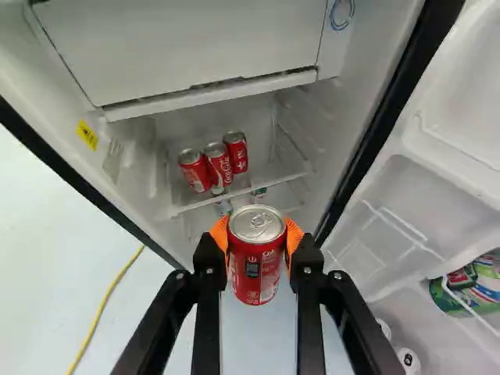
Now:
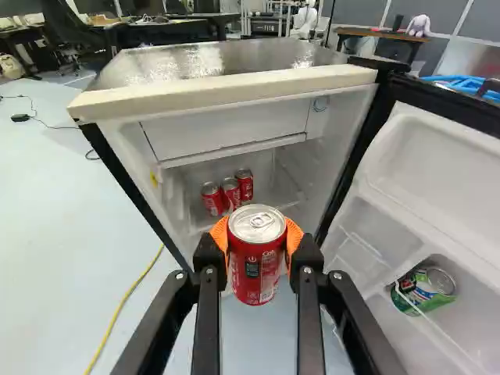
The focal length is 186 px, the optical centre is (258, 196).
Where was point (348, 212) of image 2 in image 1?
[378, 180]
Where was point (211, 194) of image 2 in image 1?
[191, 164]
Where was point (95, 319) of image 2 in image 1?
[80, 309]
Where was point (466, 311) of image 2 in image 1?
out of view
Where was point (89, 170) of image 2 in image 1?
hidden
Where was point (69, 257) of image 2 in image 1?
[53, 243]
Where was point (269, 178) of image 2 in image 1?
[269, 148]
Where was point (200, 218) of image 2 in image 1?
[183, 196]
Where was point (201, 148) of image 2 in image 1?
[160, 86]
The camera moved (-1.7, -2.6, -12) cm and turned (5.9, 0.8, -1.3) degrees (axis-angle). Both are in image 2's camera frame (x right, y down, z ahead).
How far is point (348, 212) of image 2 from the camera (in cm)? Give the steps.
In image 1: (378, 180)
Lens distortion: small
With the camera's turn undone = (378, 180) rotated by (-5.9, -0.8, 1.3) degrees = (374, 202)
Parallax in x = 374 - 348 = 26 px
Pixels from centre = 374 - 258 = 116 px
Depth = (focal length * move right - pixels from centre * move ahead) / parallax = (186 * (-1.7) - 116 * (-12)) / 26 = (-316.2 - (-1392)) / 26 = 1075.8 / 26 = 41.4 cm
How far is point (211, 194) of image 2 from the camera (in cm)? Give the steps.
In image 1: (191, 164)
Lens distortion: small
With the camera's turn undone = (191, 164) rotated by (-5.9, -0.8, 1.3) degrees = (189, 182)
Parallax in x = 189 - 211 = -22 px
Pixels from centre = 189 - 258 = -69 px
Depth = (focal length * move right - pixels from centre * move ahead) / parallax = (186 * (-1.7) - (-69) * (-12)) / (-22) = (-316.2 - 828) / (-22) = -1144.2 / (-22) = 52.0 cm
